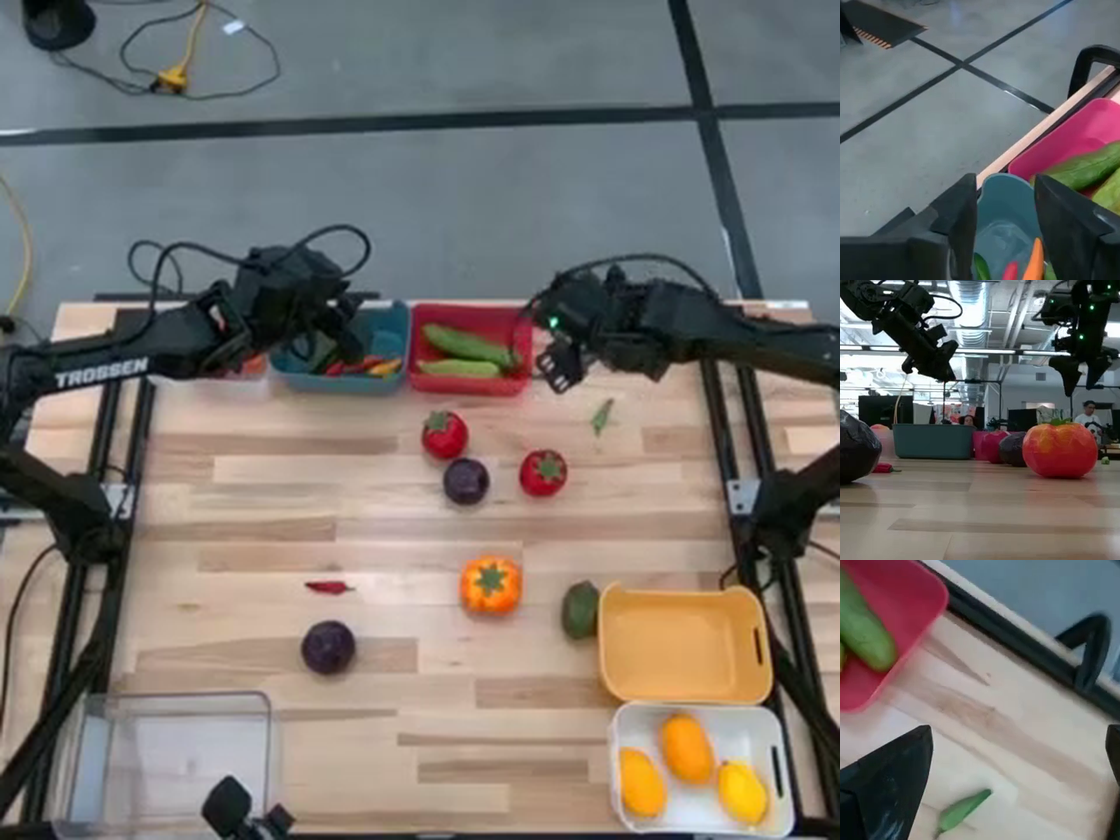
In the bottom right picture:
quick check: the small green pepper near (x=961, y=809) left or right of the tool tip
Left

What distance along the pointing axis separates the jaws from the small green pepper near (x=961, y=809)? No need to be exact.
~10 centimeters

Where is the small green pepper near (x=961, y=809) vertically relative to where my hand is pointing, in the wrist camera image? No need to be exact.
13 centimeters down

